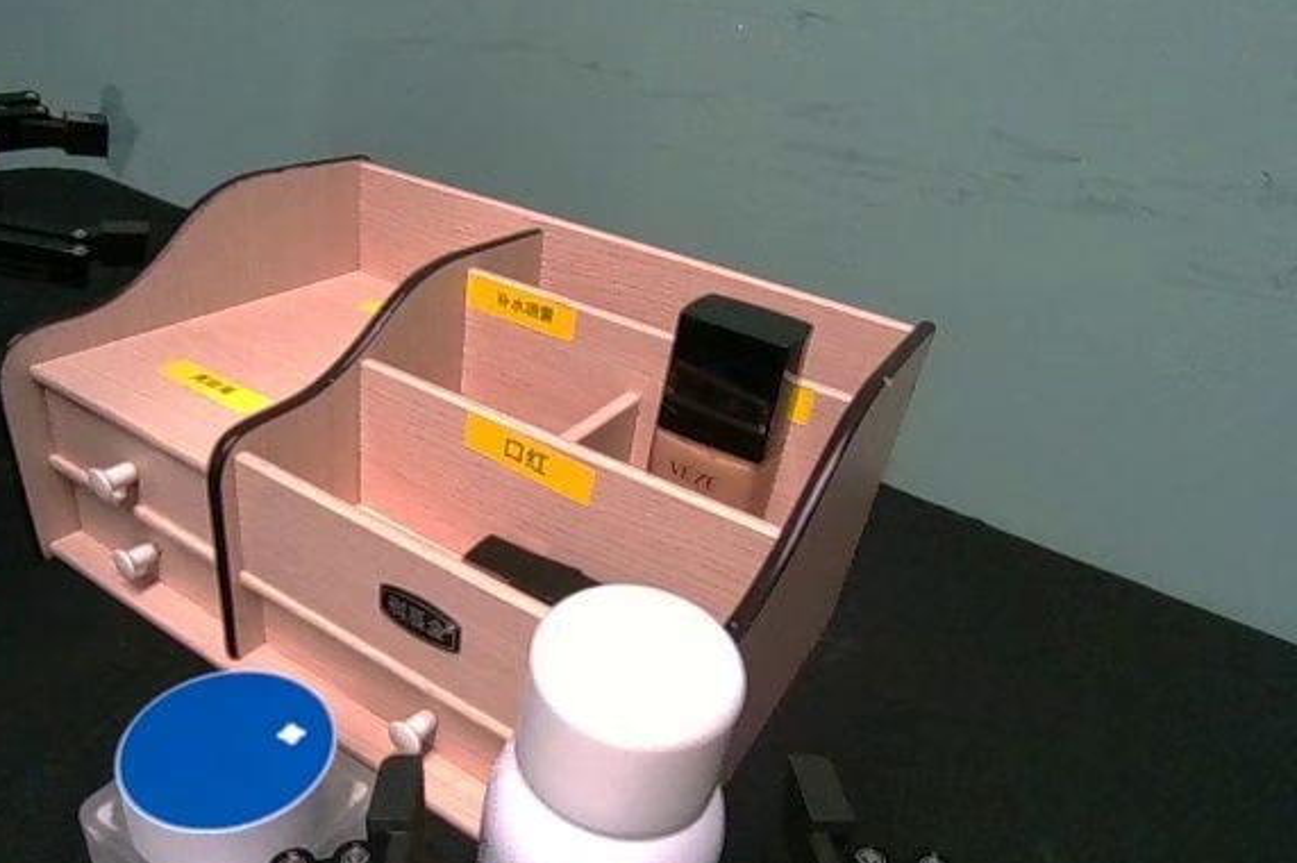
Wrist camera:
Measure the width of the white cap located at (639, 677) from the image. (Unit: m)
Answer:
0.031
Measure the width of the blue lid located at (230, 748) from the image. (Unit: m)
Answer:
0.053
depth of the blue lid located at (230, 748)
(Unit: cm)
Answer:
22.6
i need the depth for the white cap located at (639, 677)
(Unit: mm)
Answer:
138
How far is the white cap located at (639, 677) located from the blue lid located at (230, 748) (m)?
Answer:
0.135
